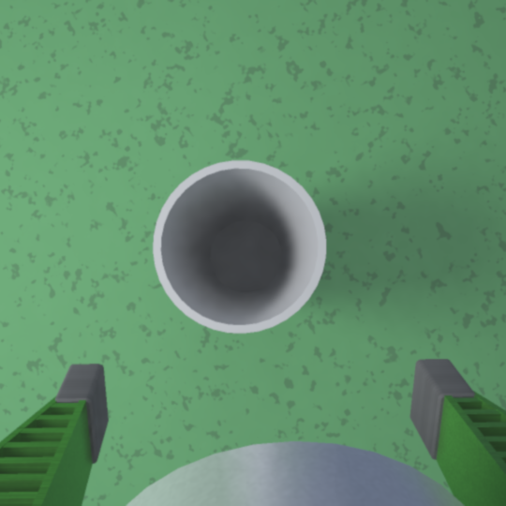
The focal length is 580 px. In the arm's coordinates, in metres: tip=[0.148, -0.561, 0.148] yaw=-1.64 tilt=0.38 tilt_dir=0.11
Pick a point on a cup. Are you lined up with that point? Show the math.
Cup: pixel (239, 246)
Spot straight below the gripper: (260, 328)
Gap right in the picture: about -0.010 m
Gap up in the picture: about 0.045 m
Picture right, in the arm's axes = (cos(yaw), sin(yaw)) = (cos(-1.64), sin(-1.64)) = (-0.069, -0.998)
Picture up, in the arm's axes = (-sin(yaw), cos(yaw)) = (0.998, -0.069)
Move = gap right * picture right + gap up * picture up = -0.010 * (-0.069, -0.998) + 0.045 * (0.998, -0.069) = (0.046, 0.007) m
Goal = tip + move = (0.148, -0.561) + (0.046, 0.007) = (0.194, -0.554) m
Length of the move = sqrt(0.046^2 + 0.007^2) = 0.047 m
Lined up (within 0.02 m)? 0.047 >= 0.02, so no
